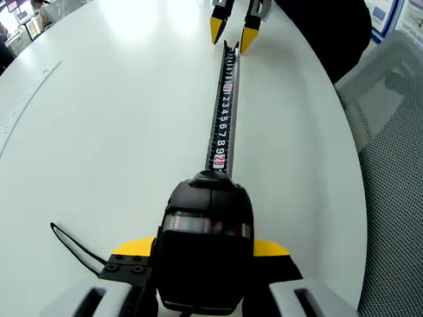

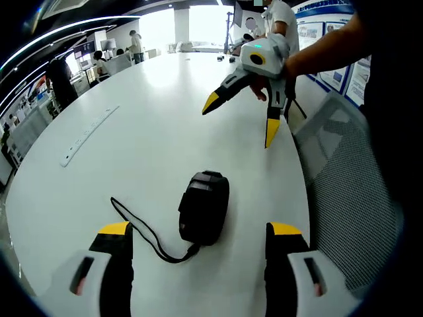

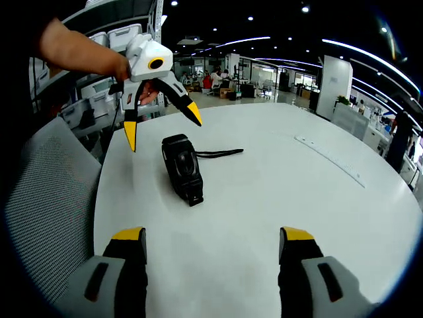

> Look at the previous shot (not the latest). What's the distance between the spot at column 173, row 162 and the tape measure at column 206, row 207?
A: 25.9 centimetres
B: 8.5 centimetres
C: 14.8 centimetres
C: 14.8 centimetres
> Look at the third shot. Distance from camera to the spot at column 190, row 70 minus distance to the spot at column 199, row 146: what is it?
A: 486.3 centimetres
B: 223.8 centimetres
A: 486.3 centimetres
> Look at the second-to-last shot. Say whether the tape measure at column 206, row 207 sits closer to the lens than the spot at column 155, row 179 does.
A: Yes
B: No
A: Yes
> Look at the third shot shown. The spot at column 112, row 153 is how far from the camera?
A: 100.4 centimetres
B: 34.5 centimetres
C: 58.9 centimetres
B: 34.5 centimetres
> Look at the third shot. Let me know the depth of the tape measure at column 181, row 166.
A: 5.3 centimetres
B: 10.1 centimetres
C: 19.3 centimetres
C: 19.3 centimetres
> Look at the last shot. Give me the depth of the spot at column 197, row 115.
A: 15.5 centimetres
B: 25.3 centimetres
B: 25.3 centimetres
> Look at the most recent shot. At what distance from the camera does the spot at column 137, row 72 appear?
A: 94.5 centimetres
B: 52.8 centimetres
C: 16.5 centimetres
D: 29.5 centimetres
C: 16.5 centimetres
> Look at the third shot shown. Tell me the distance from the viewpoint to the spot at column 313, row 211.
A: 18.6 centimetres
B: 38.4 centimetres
A: 18.6 centimetres
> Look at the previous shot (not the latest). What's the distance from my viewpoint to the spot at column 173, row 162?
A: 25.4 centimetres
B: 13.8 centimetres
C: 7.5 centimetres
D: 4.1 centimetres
A: 25.4 centimetres
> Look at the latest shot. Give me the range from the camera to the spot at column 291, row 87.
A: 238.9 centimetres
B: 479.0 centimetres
B: 479.0 centimetres
